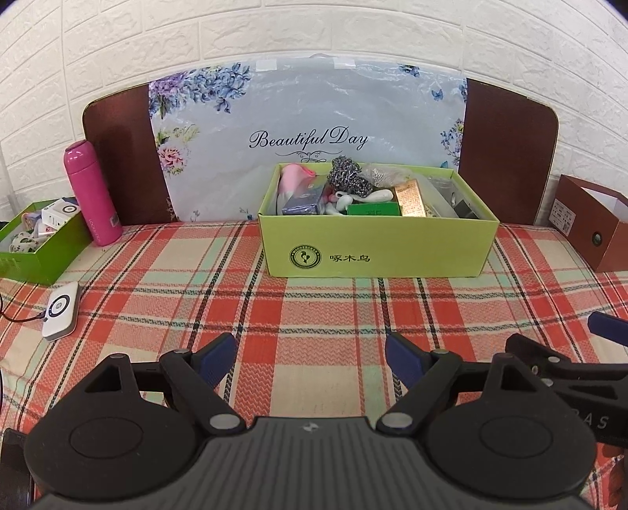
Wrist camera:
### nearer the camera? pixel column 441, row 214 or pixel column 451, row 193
pixel column 441, row 214

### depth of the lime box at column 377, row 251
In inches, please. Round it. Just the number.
13

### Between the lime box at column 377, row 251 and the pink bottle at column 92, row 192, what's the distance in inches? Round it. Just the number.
18

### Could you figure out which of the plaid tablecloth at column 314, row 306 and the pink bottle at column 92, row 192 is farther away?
pink bottle

